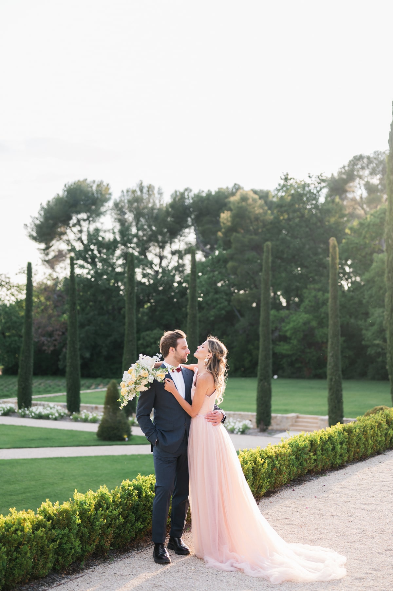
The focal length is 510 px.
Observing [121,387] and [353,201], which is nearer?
[121,387]

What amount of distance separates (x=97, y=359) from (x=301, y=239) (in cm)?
1558

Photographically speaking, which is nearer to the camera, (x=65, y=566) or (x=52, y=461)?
(x=65, y=566)

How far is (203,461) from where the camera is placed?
4.48 meters

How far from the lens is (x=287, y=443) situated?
7691 millimetres

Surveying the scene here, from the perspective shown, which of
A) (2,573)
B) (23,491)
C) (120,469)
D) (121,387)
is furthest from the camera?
(120,469)

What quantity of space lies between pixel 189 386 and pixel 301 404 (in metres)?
16.4

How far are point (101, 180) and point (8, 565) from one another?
1476 inches

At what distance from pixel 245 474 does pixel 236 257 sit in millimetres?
27218

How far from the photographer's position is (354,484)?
728 centimetres

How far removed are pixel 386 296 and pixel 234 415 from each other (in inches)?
259

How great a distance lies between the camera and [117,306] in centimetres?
3425

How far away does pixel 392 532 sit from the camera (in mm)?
5168

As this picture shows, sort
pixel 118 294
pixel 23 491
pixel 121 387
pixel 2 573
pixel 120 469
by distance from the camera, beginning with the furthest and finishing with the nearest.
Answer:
pixel 118 294 > pixel 120 469 > pixel 23 491 > pixel 121 387 > pixel 2 573

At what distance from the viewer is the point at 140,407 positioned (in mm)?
4406

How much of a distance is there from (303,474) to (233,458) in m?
3.70

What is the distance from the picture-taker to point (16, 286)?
37.3 m

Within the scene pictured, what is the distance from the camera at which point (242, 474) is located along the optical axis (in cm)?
457

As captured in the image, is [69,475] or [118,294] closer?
[69,475]

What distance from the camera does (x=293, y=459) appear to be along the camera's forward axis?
7441 millimetres

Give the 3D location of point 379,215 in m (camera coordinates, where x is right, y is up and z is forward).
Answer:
(9.75, 4.29, 27.20)

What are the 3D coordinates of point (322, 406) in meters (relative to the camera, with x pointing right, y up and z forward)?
(4.77, -4.19, 19.23)

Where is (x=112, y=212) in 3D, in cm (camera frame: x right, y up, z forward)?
(-649, 641, 3934)
